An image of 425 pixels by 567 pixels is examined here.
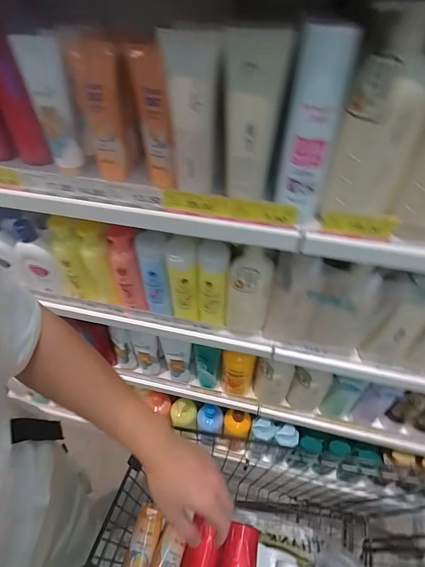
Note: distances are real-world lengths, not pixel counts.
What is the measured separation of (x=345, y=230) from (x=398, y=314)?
21.2 cm

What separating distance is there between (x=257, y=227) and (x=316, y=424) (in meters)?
0.652

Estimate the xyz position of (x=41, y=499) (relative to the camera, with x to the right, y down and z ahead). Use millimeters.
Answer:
(-239, 302, 442)

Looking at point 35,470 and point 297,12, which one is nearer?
point 297,12

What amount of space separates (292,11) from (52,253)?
0.566 meters

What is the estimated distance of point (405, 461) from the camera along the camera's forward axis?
0.901 meters

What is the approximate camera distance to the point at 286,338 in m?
0.653

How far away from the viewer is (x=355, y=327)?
58.4 cm

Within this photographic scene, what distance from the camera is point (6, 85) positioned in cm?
49.6

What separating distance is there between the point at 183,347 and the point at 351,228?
51.6 cm

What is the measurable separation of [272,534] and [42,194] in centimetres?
85.9

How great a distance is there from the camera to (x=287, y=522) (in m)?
0.750

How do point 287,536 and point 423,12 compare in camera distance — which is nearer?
point 423,12

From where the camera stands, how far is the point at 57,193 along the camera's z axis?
512mm

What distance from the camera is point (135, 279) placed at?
648 millimetres

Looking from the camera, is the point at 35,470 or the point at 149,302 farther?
the point at 149,302

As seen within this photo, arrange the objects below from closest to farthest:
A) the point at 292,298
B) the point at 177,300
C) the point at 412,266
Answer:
1. the point at 412,266
2. the point at 292,298
3. the point at 177,300

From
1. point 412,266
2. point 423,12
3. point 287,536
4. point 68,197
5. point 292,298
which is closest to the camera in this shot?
point 423,12

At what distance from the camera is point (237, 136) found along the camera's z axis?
39.4 cm

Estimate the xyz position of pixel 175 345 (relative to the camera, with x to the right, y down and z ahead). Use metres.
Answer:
(-0.094, 0.156, 0.802)

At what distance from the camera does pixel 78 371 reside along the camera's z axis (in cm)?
39.2

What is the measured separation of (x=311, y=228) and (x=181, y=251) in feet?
0.731

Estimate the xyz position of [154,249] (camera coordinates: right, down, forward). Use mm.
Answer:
(-104, -60, 567)
